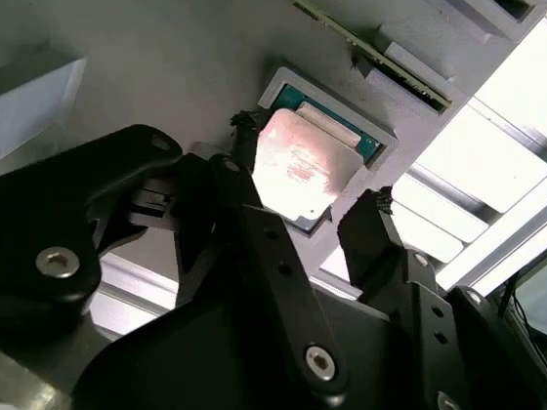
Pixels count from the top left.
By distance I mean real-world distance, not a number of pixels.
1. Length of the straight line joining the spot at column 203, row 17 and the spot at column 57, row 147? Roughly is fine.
9 cm
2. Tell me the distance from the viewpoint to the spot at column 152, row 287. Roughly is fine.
23 cm
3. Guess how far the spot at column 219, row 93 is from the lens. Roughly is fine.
16 cm
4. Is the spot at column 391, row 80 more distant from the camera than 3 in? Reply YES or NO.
YES
